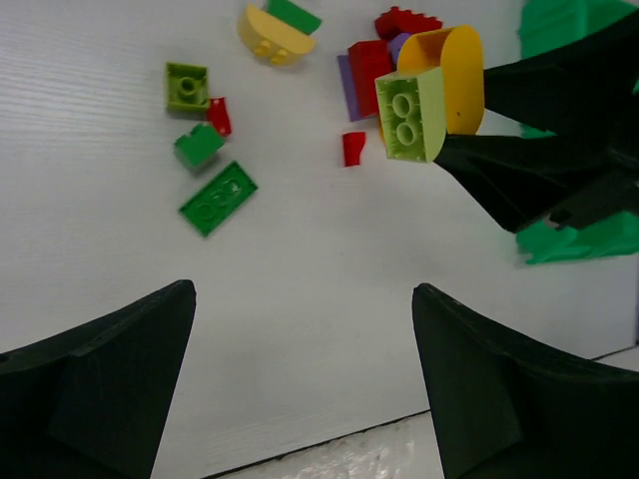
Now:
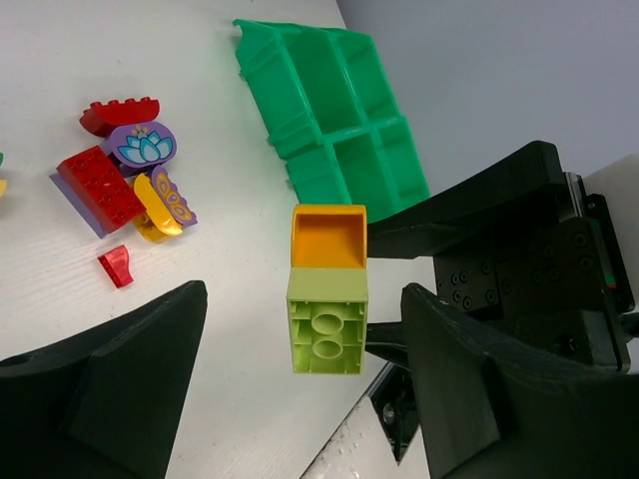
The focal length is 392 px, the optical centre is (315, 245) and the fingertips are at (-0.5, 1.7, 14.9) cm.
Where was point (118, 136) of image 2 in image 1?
[400, 39]
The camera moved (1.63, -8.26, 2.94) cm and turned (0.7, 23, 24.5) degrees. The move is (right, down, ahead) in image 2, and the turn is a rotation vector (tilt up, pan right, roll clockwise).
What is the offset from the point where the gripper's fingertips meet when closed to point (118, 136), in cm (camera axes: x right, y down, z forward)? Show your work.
Match in image 1: (400, 39)
Lens distortion: small
Corrected for the turn = (400, 39) rotated by (-0.7, -23, -24.5) degrees = (149, 54)
Parallax in y = 54 - 136 = -82 px
Pixels from centre = 54 - 245 = -191 px
Depth = (focal length × move down - pixels from centre × move ahead) / parallax = (392 × (-8.26) - (-191) × 2.94) / (-82) = (-3237.92 - (-561.54)) / (-82) = -2676.38 / (-82) = 32.6 cm
Right of the camera ≈ -16.6 cm
Down from the camera ≈ -9.2 cm
From the fingertips = (right, down, depth) - fingertips = (-16.6, -9.2, 32.6) - (-0.5, 1.7, 14.9) = (-16.1, -10.9, 17.7) cm
If I closed now, would that point be between the fingertips? no
